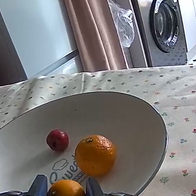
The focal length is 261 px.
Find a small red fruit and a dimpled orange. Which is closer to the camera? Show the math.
Small red fruit: at (57, 139), depth ≈ 28.9 cm
Dimpled orange: at (96, 155), depth ≈ 23.4 cm
Depths: 23.4 < 28.9
Answer: dimpled orange
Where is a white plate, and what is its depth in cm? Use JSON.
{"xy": [134, 112], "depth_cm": 27.0}
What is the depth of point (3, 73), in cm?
115.9
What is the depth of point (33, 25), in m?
1.058
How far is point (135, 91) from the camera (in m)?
0.373
